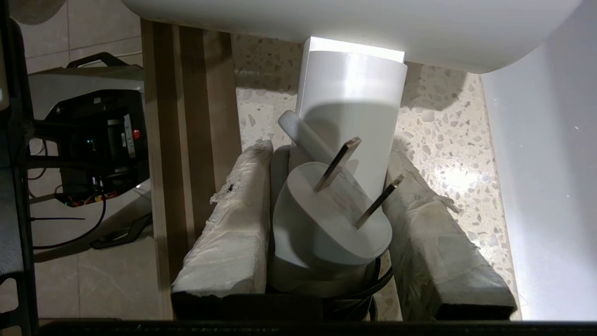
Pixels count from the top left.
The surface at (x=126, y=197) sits 79.8 centimetres from the camera.
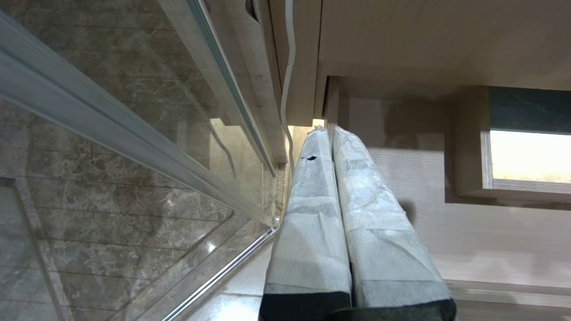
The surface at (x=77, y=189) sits 84.4 centimetres from the camera.
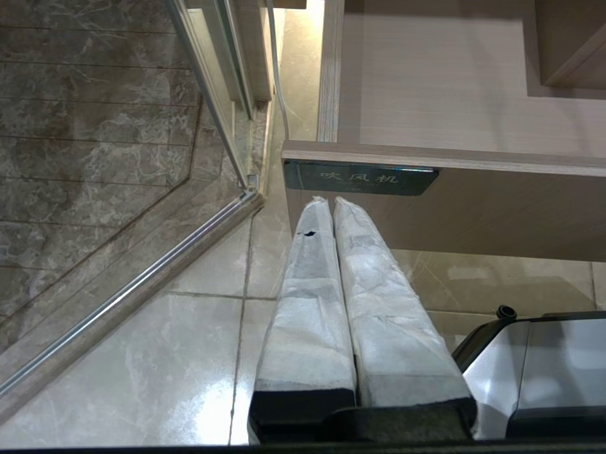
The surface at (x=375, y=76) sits 45.1 centimetres from the camera.
